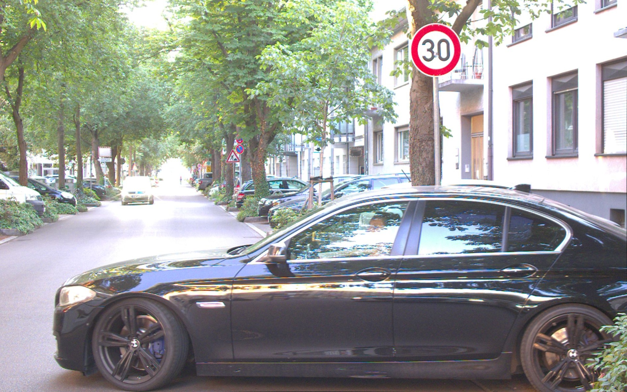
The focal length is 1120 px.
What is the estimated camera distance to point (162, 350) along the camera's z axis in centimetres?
782

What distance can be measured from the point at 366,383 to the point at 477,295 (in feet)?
3.41

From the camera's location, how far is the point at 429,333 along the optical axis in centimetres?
753

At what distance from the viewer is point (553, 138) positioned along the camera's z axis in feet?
88.8

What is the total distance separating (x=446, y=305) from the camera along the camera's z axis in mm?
7358

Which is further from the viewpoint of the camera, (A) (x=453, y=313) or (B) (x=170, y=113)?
(B) (x=170, y=113)

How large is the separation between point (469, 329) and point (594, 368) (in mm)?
868

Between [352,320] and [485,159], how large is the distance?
27822 millimetres

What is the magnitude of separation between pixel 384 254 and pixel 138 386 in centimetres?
195

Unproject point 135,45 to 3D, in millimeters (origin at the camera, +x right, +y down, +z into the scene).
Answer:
(-6864, -5653, 43569)

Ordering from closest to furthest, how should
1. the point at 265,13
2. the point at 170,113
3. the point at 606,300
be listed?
the point at 606,300 < the point at 265,13 < the point at 170,113

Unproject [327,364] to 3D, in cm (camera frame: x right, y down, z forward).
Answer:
(11, 117, 764)

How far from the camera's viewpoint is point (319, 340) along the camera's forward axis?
7583 millimetres

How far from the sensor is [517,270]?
24.5 ft

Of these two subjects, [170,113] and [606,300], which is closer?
[606,300]

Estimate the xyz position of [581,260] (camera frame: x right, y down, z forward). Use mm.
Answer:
(1797, 449, 7445)

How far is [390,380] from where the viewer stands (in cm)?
758

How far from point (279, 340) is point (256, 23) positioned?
103ft

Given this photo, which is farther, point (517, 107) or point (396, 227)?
point (517, 107)

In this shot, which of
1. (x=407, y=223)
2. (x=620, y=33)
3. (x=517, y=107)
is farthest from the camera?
(x=517, y=107)

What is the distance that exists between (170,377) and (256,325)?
27.7 inches

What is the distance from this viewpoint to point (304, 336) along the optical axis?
25.1ft

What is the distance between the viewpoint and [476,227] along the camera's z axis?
763 cm
